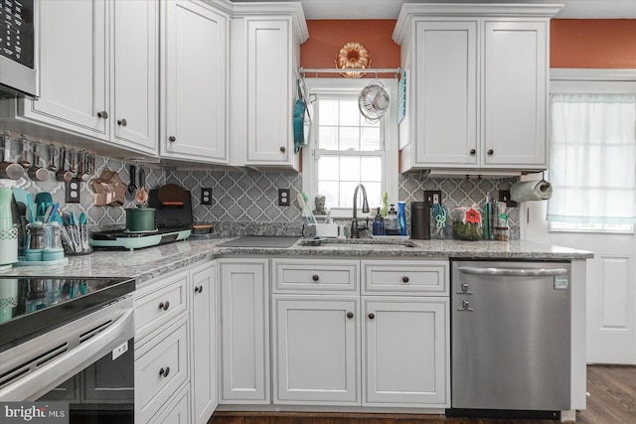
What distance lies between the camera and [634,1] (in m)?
2.53

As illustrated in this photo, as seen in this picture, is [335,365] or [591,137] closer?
[335,365]

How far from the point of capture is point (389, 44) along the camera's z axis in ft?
9.02

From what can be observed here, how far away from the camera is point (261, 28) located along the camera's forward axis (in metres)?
2.37

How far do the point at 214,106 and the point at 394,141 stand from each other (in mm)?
1322

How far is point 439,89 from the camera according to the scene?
2.34 m

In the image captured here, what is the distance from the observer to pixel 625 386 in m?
2.37

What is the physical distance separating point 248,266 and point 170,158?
0.77 m

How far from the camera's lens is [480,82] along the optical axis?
232 cm

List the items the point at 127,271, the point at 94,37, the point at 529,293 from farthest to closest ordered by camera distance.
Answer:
the point at 529,293 → the point at 94,37 → the point at 127,271

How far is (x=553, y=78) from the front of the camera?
269 centimetres

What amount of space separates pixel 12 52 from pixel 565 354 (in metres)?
2.68

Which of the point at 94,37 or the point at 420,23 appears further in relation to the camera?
the point at 420,23

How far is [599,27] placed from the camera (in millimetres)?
2721

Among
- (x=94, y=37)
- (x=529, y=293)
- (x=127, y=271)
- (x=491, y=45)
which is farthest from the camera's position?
(x=491, y=45)

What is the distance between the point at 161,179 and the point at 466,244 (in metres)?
2.16

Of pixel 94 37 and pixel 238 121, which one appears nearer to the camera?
pixel 94 37

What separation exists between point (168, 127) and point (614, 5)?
10.4ft

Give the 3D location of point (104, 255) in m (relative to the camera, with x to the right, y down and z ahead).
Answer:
(-0.97, 0.20, 1.65)

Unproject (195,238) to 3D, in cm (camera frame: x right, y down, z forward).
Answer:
(-82, 18, 242)

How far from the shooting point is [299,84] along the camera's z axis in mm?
2543

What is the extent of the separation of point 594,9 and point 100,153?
3444mm

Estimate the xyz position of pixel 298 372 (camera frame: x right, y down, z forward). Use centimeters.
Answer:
(-11, 89, 201)
